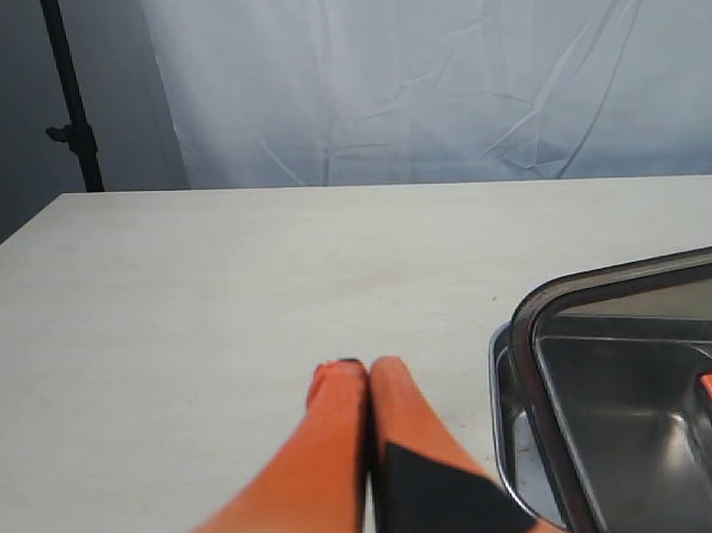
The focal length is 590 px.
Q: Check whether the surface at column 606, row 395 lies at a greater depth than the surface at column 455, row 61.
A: No.
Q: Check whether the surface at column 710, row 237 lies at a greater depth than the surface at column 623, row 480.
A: Yes.
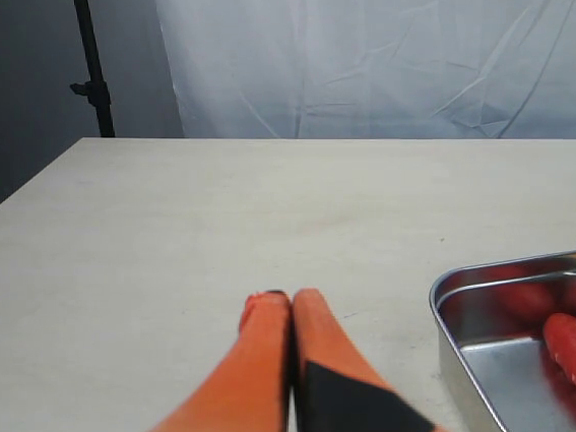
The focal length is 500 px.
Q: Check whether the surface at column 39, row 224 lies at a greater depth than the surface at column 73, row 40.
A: No.
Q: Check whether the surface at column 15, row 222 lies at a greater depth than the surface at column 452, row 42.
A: No.
